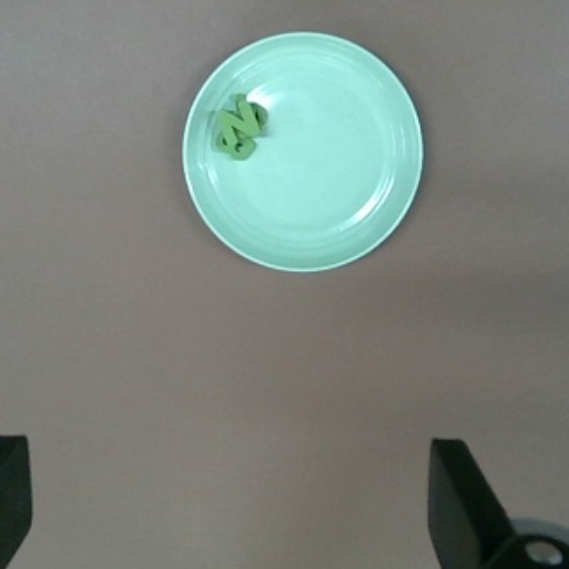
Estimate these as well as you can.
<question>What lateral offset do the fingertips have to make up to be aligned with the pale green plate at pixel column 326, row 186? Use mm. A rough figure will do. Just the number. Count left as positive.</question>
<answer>-57</answer>
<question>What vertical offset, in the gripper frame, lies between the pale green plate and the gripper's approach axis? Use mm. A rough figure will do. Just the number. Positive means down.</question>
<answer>-54</answer>
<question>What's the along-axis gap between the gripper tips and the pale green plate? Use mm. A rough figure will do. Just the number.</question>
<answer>434</answer>
